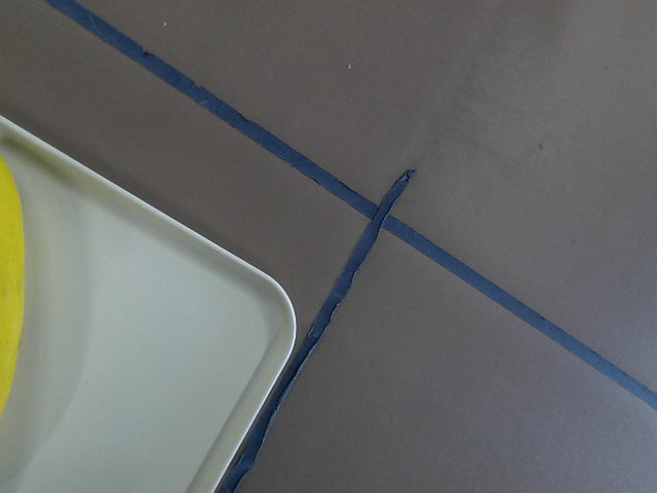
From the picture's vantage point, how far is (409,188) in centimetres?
30.9

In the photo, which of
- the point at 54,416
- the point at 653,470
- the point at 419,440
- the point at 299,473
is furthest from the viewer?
the point at 653,470

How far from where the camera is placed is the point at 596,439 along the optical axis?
0.336m

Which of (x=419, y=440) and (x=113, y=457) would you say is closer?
(x=113, y=457)

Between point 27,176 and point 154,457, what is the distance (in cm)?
16.1

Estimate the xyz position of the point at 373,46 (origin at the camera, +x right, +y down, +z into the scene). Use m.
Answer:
(0.029, -0.131, 0.309)

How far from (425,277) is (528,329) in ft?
0.279

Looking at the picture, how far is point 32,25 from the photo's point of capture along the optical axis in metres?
0.253

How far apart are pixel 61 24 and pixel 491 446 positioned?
1.178ft

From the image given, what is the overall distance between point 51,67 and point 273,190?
134mm

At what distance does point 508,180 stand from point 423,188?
6.6 centimetres

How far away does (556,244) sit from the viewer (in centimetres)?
33.9

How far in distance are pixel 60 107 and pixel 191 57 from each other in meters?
0.076

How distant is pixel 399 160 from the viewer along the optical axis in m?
0.308

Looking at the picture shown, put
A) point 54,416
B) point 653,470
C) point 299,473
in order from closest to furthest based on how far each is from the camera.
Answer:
point 54,416 → point 299,473 → point 653,470

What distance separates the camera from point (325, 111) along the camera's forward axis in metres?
0.296

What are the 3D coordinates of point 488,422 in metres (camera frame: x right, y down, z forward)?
(0.104, 0.114, 0.313)

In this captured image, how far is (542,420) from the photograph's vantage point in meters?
0.325

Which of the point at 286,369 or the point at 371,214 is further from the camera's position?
the point at 371,214

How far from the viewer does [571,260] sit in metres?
0.341

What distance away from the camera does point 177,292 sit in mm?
261

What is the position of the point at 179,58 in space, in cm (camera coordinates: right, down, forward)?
(-8.6, -10.9, 27.3)
